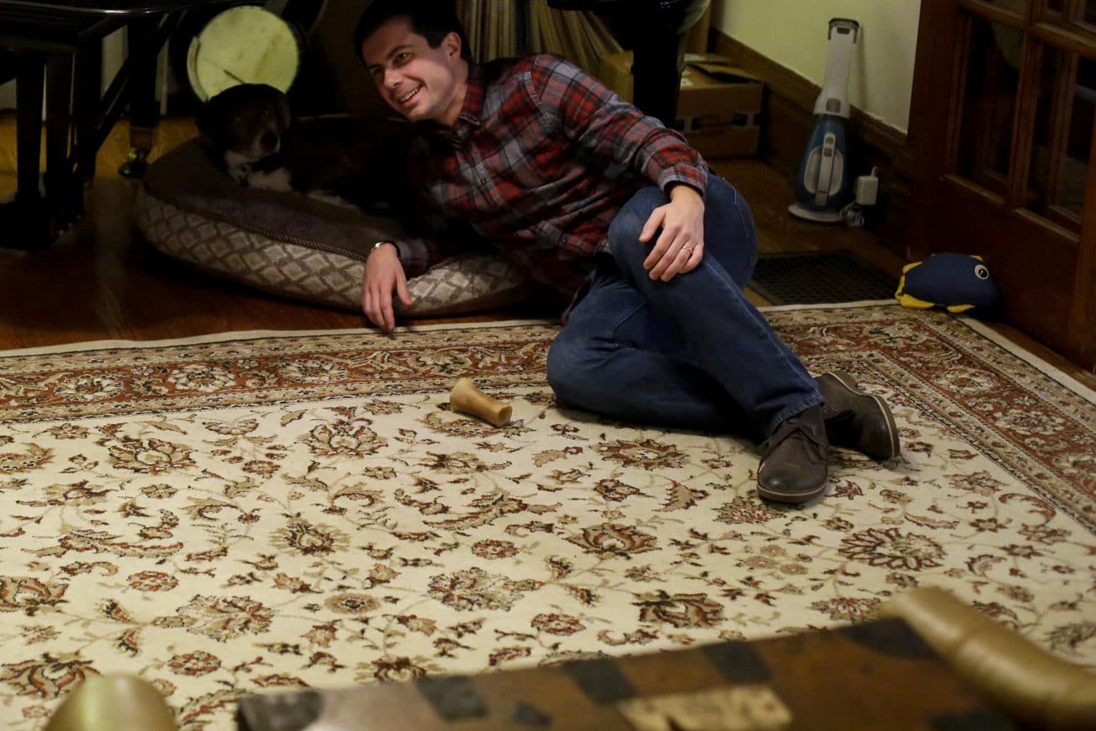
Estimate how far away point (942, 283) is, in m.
3.387
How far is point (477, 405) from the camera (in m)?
2.869
